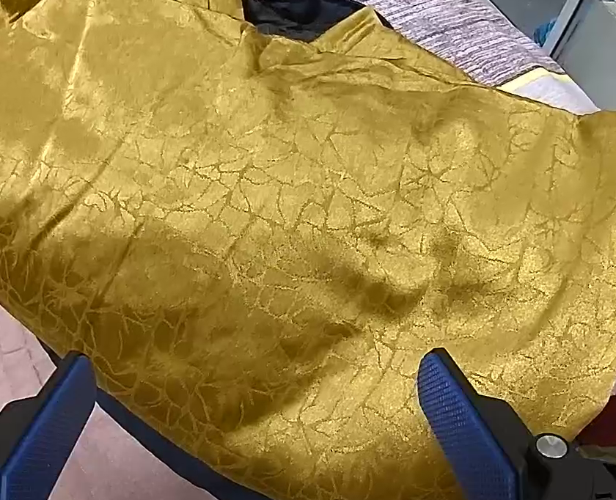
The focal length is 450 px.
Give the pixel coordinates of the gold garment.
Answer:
(257, 195)

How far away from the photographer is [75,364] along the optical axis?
0.318 feet

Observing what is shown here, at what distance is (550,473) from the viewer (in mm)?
65

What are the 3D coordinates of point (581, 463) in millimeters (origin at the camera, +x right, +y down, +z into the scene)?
(52, 39, 66)

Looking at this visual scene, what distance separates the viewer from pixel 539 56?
0.329 m

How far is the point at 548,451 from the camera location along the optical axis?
0.230 feet

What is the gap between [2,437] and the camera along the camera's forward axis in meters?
0.068

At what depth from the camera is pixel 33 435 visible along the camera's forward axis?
7.1cm

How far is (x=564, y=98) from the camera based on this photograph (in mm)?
316

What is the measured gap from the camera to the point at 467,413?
0.285 ft
